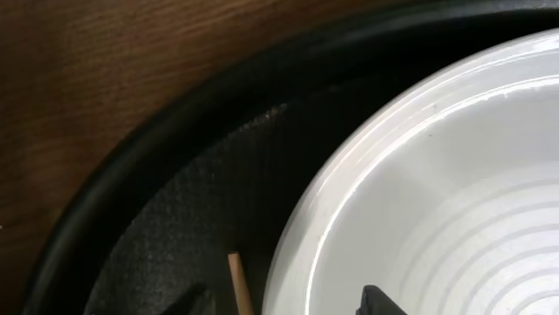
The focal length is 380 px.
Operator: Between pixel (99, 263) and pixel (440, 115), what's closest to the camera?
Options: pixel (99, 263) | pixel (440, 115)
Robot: pixel (440, 115)
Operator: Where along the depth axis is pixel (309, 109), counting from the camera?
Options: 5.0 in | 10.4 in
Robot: 5.0 in
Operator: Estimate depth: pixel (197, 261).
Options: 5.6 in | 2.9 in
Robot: 5.6 in
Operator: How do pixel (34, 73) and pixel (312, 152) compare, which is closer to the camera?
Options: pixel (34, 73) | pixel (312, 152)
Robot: pixel (312, 152)
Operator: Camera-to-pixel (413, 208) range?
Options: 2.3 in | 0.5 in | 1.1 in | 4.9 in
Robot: 4.9 in
